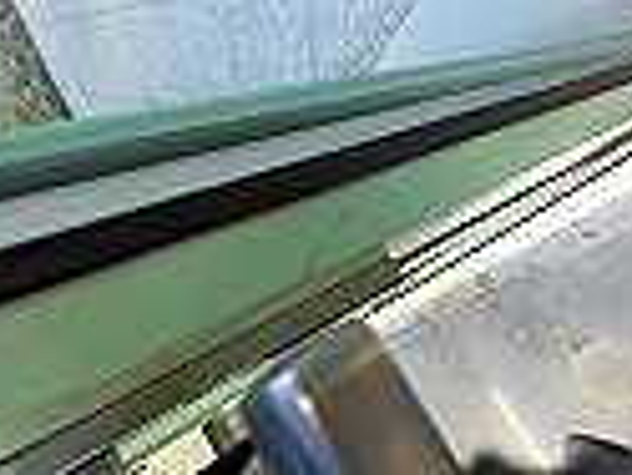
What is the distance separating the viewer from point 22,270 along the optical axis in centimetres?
10.3

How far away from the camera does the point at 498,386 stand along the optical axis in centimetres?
135.6

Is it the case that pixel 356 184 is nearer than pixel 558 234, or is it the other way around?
pixel 356 184

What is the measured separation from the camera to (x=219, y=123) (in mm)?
149

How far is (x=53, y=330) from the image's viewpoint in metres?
0.121

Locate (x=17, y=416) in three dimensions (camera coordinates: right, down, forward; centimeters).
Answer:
(-8.0, 4.9, 13.1)

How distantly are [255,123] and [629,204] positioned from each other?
39.73 inches

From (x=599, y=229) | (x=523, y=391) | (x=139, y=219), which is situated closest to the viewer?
(x=139, y=219)

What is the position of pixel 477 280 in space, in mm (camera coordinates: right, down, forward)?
(468, 125, 1285)

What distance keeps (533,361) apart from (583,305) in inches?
9.91

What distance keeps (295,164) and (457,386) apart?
153.6 centimetres

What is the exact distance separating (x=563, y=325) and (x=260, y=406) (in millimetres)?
1221

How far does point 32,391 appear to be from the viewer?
129 mm

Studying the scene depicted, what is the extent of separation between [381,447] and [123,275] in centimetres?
7.5

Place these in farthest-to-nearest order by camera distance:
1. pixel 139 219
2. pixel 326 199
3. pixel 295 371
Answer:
pixel 326 199 → pixel 139 219 → pixel 295 371

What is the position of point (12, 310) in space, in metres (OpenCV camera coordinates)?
(-0.065, 0.016, 0.105)

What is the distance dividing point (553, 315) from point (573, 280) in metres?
0.123

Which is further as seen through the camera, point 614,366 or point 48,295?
point 614,366

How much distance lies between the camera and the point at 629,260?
0.935 metres

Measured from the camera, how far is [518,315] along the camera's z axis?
1214 mm

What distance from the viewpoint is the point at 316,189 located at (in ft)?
0.475

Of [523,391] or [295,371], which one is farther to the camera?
[523,391]

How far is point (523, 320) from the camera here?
1.205m
